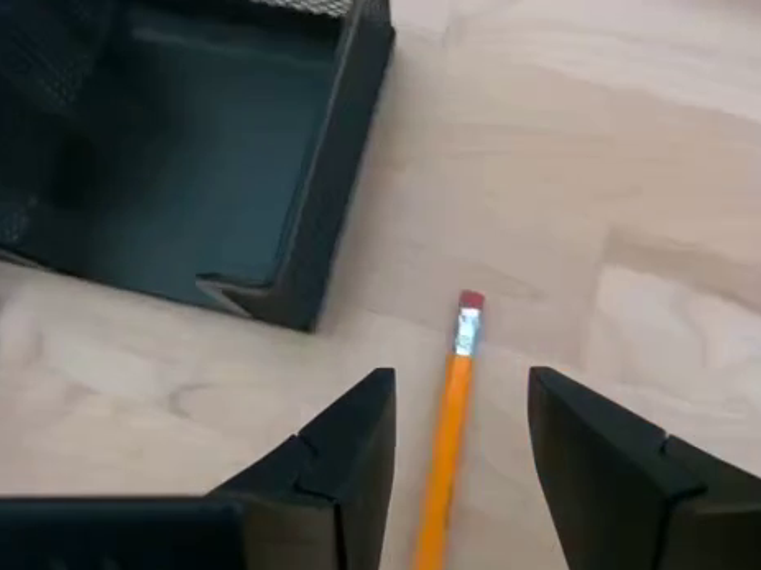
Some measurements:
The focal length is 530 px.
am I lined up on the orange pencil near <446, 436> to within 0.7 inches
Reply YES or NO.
NO

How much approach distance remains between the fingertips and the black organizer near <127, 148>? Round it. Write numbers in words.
three inches

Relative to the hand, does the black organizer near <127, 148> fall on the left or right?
left

